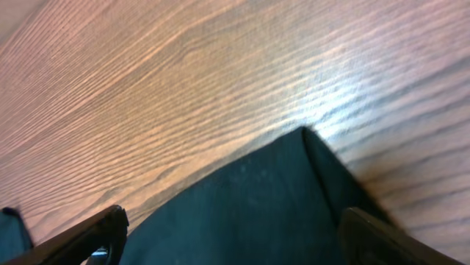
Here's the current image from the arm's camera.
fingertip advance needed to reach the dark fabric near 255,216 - 5 centimetres
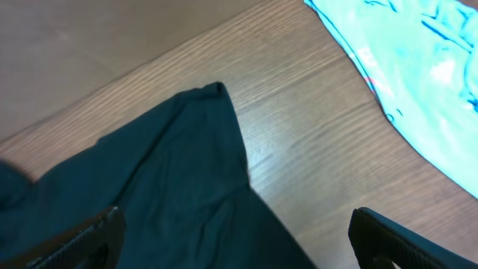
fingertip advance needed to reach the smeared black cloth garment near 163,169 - 27 centimetres
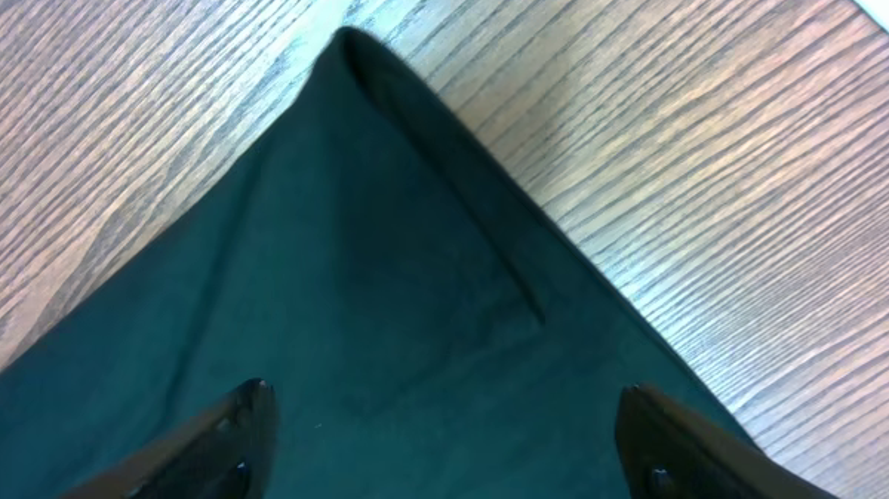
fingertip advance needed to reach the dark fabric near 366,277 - 13 centimetres
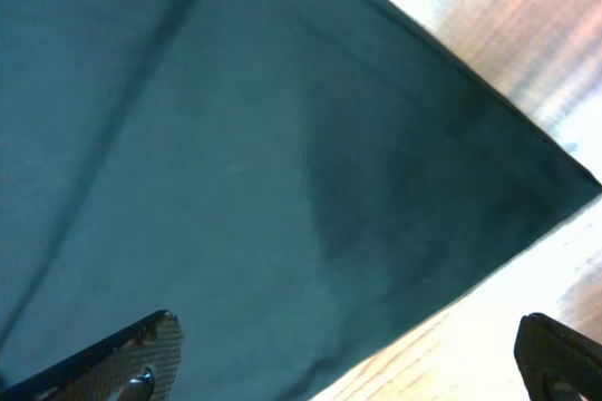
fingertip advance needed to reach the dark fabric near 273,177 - 9 centimetres
